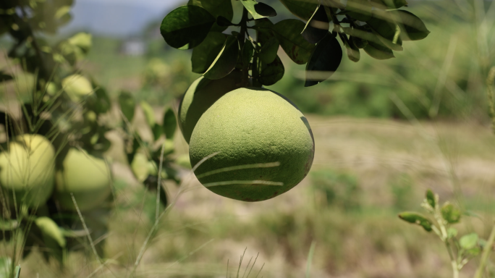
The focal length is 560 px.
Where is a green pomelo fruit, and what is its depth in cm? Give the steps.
Location: (251, 145)
Opposite edges: (189, 153), (312, 138)
Size in pixels = sqrt((312 - 189)**2 + (153 - 138)**2) = 124 px
True size ~ 14.2 cm
Distance from the camera = focal length * true size / size in pixels = 560 * 14.2 / 124 = 64.1 cm
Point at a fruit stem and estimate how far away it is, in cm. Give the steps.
Location: (242, 46)
Opposite edges: (243, 8), (245, 86)
Size in pixels = sqrt((245 - 243)**2 + (86 - 8)**2) = 78 px
True size ~ 10.0 cm
Distance from the camera = focal length * true size / size in pixels = 560 * 10.0 / 78 = 71.8 cm
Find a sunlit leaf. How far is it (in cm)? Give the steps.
Location: (224, 59)
Opposite edges: (212, 79), (237, 38)
Size in pixels = sqrt((237 - 212)**2 + (79 - 38)**2) = 48 px
True size ~ 5.9 cm
Distance from the camera = focal length * true size / size in pixels = 560 * 5.9 / 48 = 68.8 cm
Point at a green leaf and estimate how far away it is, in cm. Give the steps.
Location: (187, 27)
Opposite edges: (162, 35), (213, 17)
Size in pixels = sqrt((213 - 162)**2 + (35 - 17)**2) = 54 px
True size ~ 6.8 cm
Distance from the camera = focal length * true size / size in pixels = 560 * 6.8 / 54 = 70.5 cm
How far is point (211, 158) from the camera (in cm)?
64.7
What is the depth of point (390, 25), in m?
0.670
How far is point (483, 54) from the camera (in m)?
0.879
